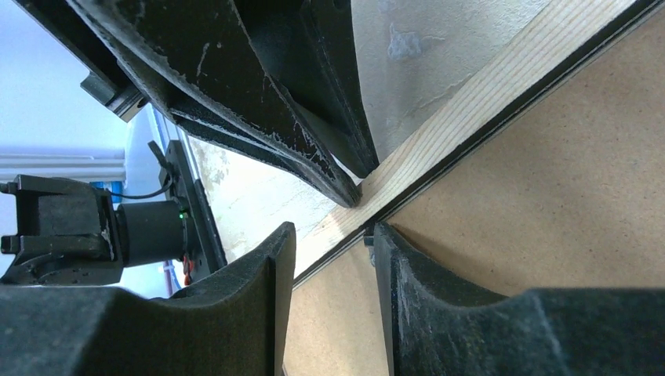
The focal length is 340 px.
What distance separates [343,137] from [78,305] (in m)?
0.108

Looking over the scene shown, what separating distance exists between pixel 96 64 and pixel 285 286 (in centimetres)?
9.1

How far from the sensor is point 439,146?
11.7cm

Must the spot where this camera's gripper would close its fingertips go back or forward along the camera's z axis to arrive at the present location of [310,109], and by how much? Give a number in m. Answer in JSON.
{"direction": "back", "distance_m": 0.019}

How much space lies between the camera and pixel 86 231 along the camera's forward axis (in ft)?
0.907

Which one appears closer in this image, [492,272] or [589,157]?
[589,157]

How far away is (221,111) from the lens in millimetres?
84

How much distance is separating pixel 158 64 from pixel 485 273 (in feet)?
0.374

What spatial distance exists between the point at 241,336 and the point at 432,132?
8.9cm

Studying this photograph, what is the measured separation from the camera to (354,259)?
0.557 feet

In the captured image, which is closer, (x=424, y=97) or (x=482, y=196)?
(x=482, y=196)

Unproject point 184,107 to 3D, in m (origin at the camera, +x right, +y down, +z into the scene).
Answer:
(-0.053, -0.030, 0.116)

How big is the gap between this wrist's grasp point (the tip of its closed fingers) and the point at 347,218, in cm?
0.9

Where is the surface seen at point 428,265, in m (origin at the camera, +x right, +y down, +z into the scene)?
(0.025, 0.020, 0.094)

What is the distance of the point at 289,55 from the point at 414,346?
3.53 inches

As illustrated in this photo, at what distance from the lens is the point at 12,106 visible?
0.464m

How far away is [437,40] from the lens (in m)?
0.136

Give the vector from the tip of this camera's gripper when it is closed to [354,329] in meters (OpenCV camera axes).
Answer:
(0.010, 0.054, 0.023)

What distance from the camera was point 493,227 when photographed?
0.115m

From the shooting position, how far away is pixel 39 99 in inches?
18.57

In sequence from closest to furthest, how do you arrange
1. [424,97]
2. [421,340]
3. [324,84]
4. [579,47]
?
[421,340] → [579,47] → [324,84] → [424,97]

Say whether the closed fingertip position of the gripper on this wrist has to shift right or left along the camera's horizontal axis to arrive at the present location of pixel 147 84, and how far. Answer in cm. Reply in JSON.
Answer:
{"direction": "left", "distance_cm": 5.1}

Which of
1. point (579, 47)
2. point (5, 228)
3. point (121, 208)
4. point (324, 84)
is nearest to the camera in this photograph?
point (579, 47)

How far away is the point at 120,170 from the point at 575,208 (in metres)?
0.697

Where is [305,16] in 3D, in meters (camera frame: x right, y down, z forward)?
(-0.009, -0.047, 0.089)

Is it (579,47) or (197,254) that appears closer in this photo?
(579,47)

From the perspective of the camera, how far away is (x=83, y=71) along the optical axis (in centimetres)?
46.7
